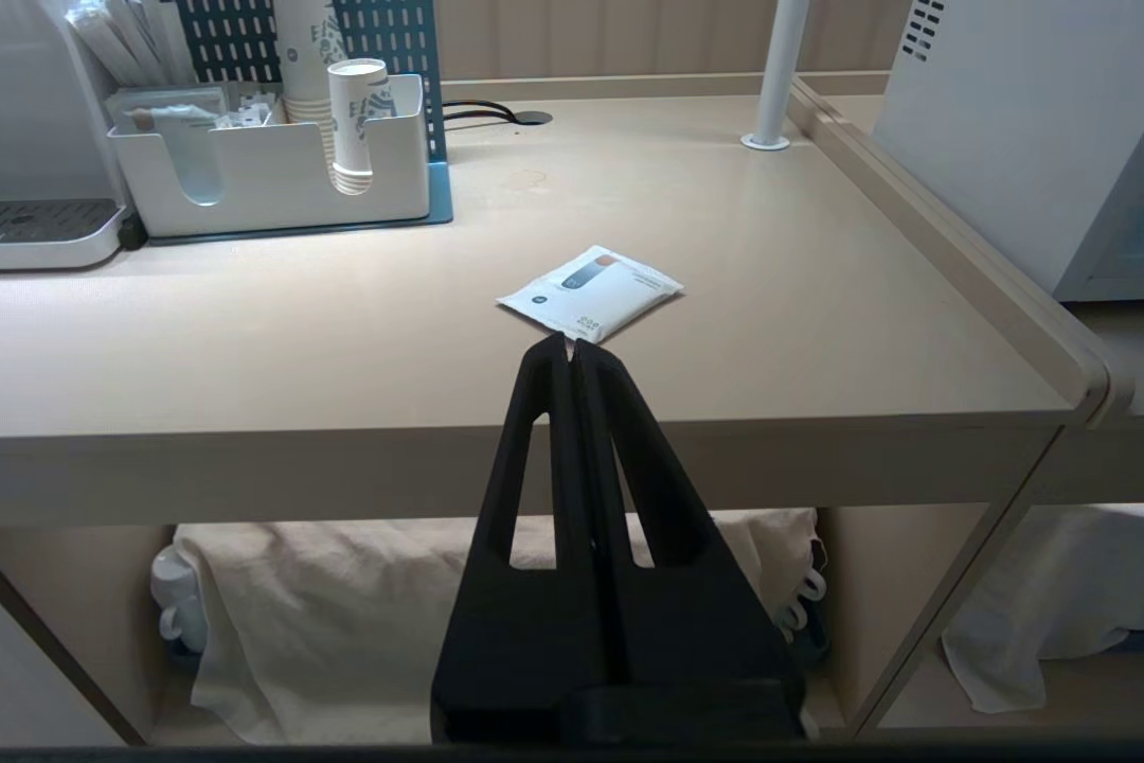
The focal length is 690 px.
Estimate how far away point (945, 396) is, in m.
0.466
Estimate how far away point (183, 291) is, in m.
0.599
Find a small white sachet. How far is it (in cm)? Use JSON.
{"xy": [601, 289], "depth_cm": 57.1}
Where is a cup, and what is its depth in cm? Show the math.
Location: (361, 86)
Opposite edges: (359, 58), (368, 171)
Size in the image = √((368 − 359)² + (171 − 58)²) = 113 px
Physical size ≈ 9.9 cm
Depth = focal length × physical size ÷ size in the image = 690 × 9.9 ÷ 113 = 60.5 cm
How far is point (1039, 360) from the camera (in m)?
0.481
